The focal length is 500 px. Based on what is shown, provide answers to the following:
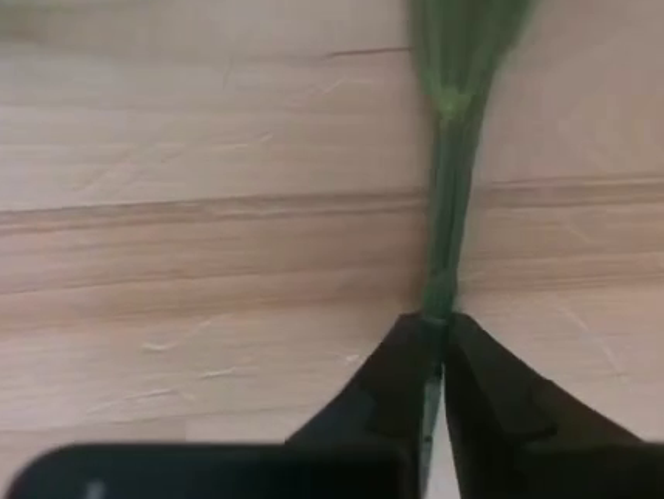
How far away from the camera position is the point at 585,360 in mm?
101

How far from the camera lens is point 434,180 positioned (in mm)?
92

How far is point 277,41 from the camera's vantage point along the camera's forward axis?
3.33 inches

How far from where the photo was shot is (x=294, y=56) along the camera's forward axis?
0.280 feet

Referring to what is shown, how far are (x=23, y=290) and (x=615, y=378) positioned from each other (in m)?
0.12

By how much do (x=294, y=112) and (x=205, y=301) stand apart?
0.04 meters

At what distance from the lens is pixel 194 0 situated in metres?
0.08

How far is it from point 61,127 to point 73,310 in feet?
0.10

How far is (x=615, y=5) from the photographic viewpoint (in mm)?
85

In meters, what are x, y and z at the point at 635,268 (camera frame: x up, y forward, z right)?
(-0.004, 0.099, 0.064)

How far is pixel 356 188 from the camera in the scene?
9.1 centimetres

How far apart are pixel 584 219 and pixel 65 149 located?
9.5 cm

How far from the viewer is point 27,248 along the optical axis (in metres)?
0.09

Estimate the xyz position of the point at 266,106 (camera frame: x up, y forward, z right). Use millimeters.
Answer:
(24, 87, -11)

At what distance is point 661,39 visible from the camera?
8.6cm

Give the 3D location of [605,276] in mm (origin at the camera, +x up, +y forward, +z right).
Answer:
(-6, 99, 57)

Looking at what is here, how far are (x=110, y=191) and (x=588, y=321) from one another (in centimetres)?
9.5
